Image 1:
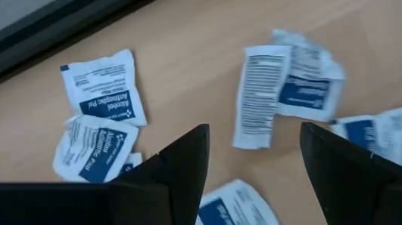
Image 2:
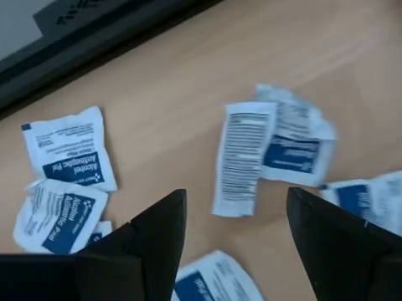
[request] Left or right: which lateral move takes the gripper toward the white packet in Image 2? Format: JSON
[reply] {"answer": "left"}
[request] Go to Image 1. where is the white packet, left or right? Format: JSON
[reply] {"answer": "left"}
